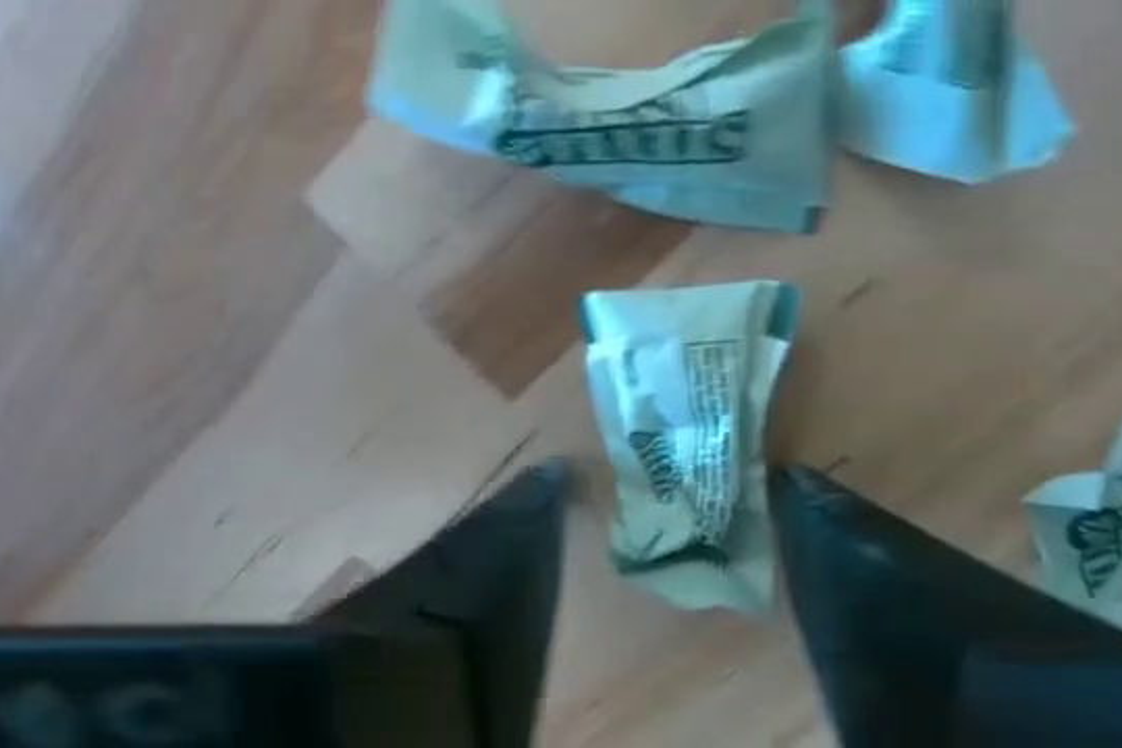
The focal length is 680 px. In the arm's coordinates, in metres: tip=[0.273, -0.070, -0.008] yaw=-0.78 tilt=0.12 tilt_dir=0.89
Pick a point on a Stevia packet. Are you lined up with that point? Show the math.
Stevia packet: at (686, 445)
Spot straight below the gripper: (679, 497)
Error right in the image ≈ 0.000 m
Error up in the image ≈ 0.013 m
Image right, in the arm's axes = (cos(yaw), sin(yaw)) = (cos(-0.78), sin(-0.78)) = (0.711, -0.703)
Image up, in the arm's axes = (-sin(yaw), cos(yaw)) = (0.703, 0.711)
Move = error right × image right + error up × image up = 0.000 × (0.711, -0.703) + 0.013 × (0.703, 0.711) = (0.009, 0.009) m
Target = tip + move = (0.273, -0.070) + (0.009, 0.009) = (0.282, -0.061) m
Distance to move = √(0.009² + 0.009²) = 0.013 m
Lined up (within 0.02 m)? 0.013 < 0.02, so yes
